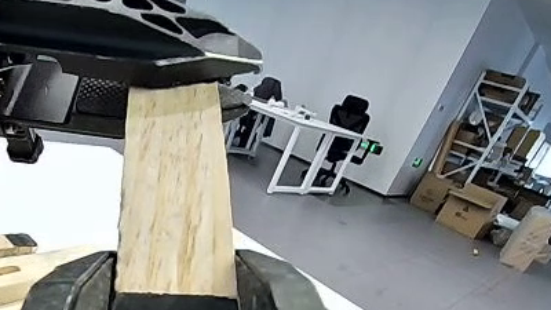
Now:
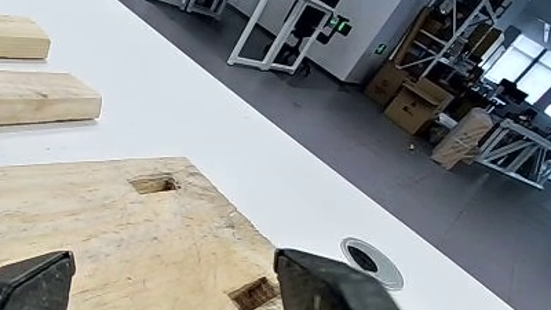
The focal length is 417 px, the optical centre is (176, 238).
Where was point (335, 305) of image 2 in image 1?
on the gripper
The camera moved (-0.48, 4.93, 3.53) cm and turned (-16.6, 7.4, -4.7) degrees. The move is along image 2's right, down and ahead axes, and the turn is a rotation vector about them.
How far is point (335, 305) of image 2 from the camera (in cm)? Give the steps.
Same point in image 1: it moves with the camera, so can't triangulate
Estimated depth ≈ 6.8 cm
